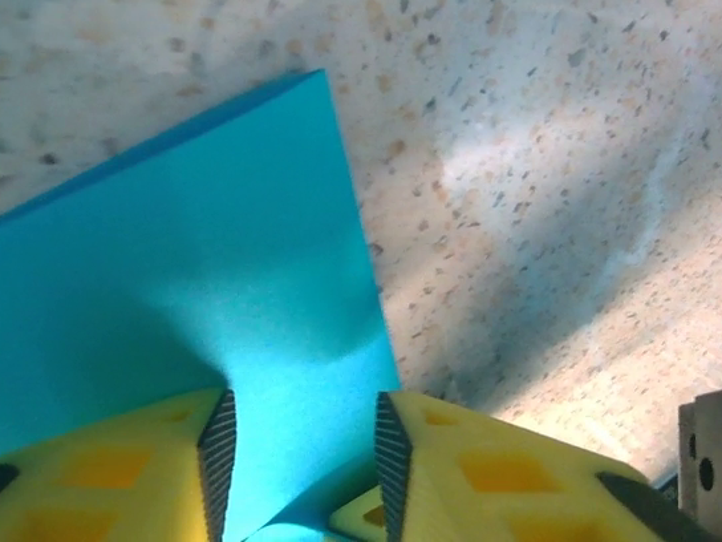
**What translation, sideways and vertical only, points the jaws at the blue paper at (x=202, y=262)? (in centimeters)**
left: 1.5 and up: 3.3

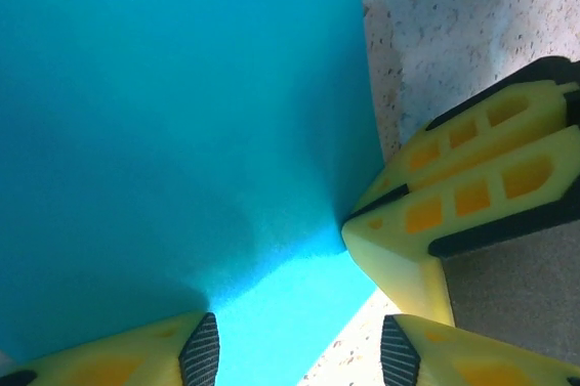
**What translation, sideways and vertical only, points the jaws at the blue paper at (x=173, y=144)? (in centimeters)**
left: 2.4 and up: 4.6

